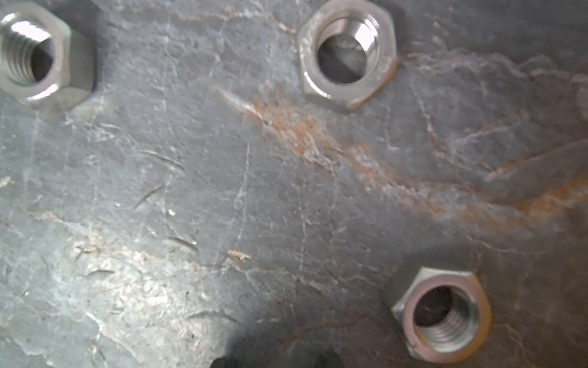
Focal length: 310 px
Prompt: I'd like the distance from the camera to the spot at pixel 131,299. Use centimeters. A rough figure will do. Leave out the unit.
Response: 9

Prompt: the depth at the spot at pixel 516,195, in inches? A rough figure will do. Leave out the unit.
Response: 4

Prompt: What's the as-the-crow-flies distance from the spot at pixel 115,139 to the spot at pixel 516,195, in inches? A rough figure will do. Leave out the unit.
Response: 5

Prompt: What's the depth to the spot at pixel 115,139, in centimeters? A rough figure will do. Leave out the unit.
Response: 9

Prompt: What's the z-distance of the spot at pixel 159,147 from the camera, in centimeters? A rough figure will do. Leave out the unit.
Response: 9

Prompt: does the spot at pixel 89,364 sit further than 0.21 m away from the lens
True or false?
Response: false

